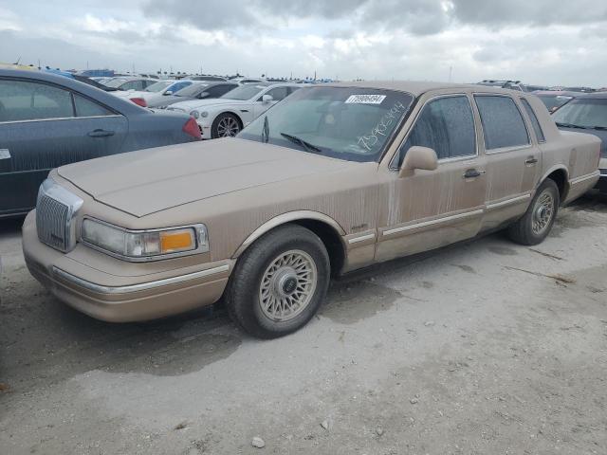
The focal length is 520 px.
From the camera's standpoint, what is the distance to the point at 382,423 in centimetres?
253

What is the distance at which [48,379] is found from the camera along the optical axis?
9.05 feet

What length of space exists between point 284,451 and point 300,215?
1.34 m

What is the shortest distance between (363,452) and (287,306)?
3.77 feet

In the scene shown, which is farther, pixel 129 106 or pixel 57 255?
pixel 129 106

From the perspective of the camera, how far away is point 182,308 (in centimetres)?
279

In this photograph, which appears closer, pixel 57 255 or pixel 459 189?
pixel 57 255

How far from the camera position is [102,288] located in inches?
102

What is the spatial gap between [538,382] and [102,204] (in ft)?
8.66

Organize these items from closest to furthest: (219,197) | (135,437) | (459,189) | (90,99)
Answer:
(135,437) < (219,197) < (459,189) < (90,99)

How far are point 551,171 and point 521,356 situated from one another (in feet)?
8.54

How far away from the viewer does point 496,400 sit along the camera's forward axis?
2.75 metres

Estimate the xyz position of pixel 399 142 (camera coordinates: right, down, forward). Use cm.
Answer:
(68, -60, 363)

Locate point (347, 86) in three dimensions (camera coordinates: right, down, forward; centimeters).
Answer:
(36, -115, 423)

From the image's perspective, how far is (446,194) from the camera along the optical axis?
3957 mm

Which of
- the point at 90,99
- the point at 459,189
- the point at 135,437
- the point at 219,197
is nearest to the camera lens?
the point at 135,437

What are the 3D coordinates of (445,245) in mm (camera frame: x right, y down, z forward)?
(1155, 143, 4215)

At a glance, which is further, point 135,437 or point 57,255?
point 57,255

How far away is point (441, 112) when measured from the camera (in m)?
4.02

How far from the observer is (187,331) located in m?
3.34

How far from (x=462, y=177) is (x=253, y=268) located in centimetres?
199

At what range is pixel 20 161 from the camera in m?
4.57

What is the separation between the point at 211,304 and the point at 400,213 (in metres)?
1.51
